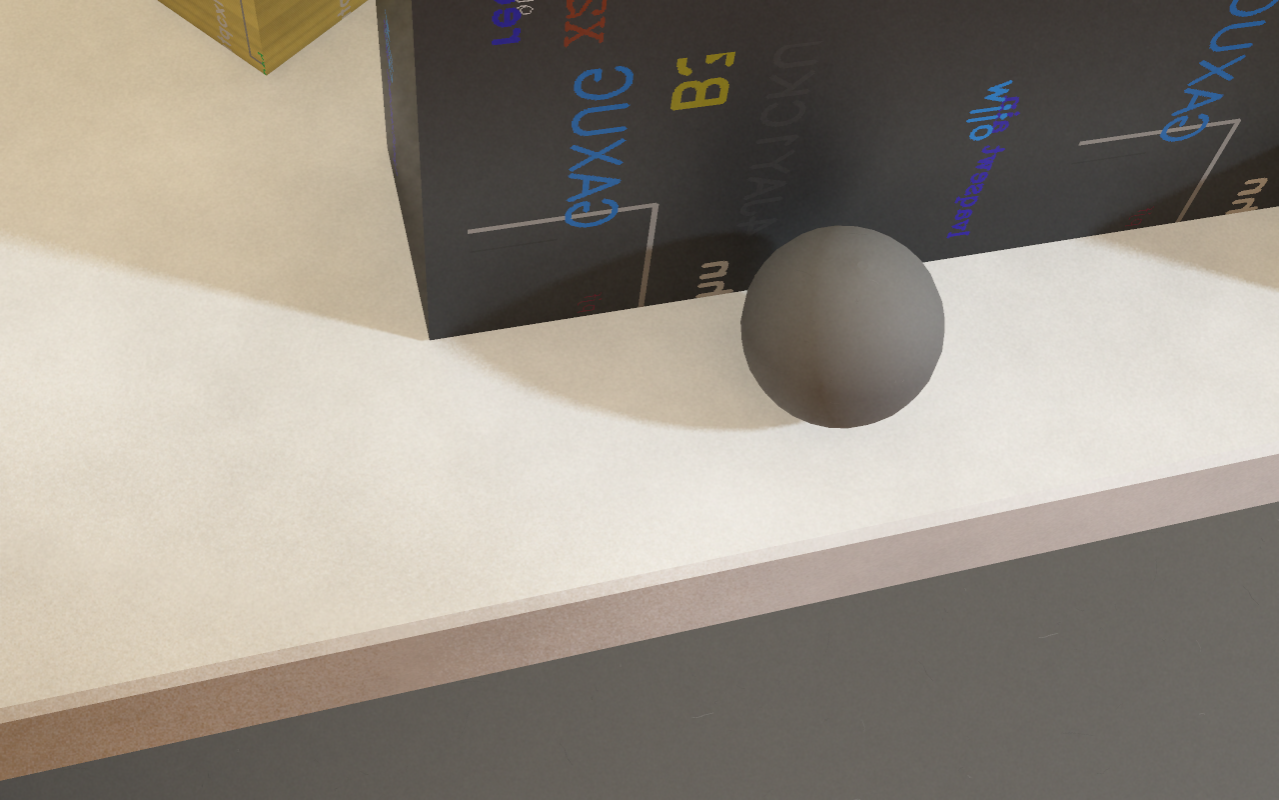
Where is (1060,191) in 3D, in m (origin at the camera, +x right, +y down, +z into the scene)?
(0.090, -0.044, 0.328)

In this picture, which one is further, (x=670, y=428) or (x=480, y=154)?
(x=670, y=428)

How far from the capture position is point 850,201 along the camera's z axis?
1.024 ft

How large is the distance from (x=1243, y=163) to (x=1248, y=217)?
22 millimetres

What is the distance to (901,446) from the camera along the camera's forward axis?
313 mm

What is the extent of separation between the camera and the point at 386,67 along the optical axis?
30.8 cm

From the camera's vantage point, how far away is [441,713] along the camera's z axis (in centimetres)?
113.9

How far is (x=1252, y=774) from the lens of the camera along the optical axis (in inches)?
45.98

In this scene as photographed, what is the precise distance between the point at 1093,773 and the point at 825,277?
973mm

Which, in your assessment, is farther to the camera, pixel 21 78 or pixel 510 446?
pixel 21 78

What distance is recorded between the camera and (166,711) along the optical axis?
28.3 cm

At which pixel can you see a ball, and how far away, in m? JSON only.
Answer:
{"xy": [842, 326], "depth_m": 0.283}

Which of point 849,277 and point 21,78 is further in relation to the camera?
point 21,78

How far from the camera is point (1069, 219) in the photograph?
1.110ft

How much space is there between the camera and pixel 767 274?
0.295 meters

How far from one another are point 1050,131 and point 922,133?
0.029m

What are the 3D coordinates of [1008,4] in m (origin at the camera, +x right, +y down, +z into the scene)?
(0.066, -0.070, 0.274)

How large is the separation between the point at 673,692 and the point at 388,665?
2.924ft
